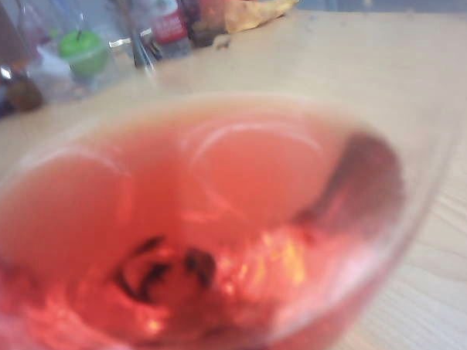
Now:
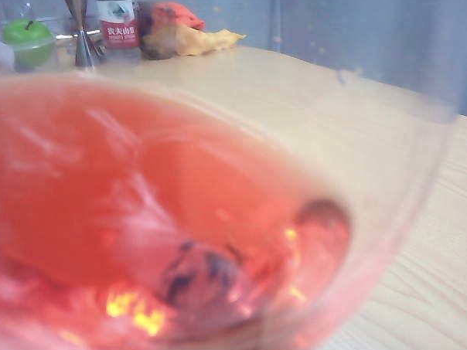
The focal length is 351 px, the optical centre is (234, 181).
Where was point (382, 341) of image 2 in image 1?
[462, 328]
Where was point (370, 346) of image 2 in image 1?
[446, 334]
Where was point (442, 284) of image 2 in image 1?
out of view
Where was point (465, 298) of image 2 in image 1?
out of view
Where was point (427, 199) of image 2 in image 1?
out of view
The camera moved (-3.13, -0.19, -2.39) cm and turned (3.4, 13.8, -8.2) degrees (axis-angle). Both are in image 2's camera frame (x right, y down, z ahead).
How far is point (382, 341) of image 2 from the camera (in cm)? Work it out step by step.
Match in image 1: (462, 328)
Lens distortion: small
With the camera's turn undone = (462, 328) rotated by (-3.4, -13.8, 8.2) degrees = (339, 359)
Parallax in x = 339 - 382 = -43 px
Pixels from centre = 339 - 234 = 105 px
Depth = (focal length × move right - pixels from centre × move ahead) / parallax = (351 × (-3.13) - 105 × (-2.39)) / (-43) = (-1098.63 - (-250.95)) / (-43) = -847.68 / (-43) = 19.7 cm
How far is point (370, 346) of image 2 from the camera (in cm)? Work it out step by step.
Match in image 1: (446, 334)
Lens distortion: small
With the camera's turn undone = (446, 334) rotated by (-3.4, -13.8, 8.2) degrees = (325, 364)
Parallax in x = 325 - 370 = -45 px
Pixels from centre = 325 - 234 = 91 px
Depth = (focal length × move right - pixels from centre × move ahead) / parallax = (351 × (-3.13) - 91 × (-2.39)) / (-45) = (-1098.63 - (-217.49)) / (-45) = -881.14 / (-45) = 19.6 cm
